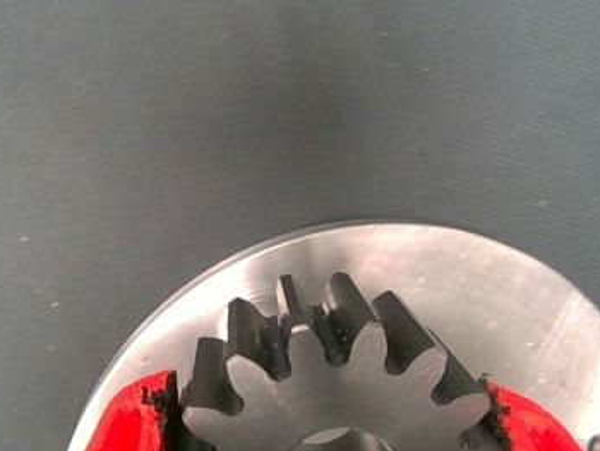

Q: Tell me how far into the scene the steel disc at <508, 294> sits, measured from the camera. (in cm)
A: 15.2cm
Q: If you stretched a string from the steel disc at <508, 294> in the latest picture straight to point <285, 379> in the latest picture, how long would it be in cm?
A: 8.6cm
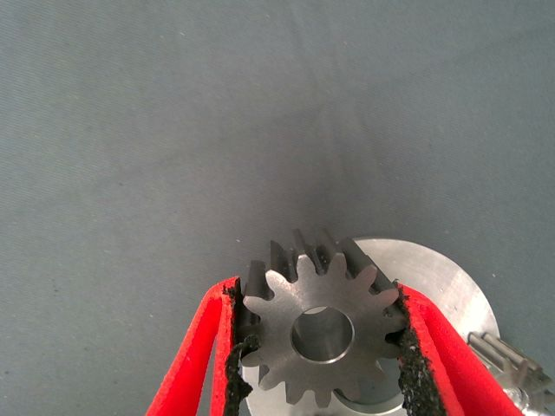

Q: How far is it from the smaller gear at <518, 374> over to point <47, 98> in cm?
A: 26.8cm
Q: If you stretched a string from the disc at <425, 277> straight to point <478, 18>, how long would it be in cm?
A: 14.2cm
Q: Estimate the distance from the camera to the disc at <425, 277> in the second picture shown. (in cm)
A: 18.3cm
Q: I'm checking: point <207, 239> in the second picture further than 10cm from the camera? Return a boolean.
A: true
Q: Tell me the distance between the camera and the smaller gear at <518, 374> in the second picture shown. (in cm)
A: 16.0cm
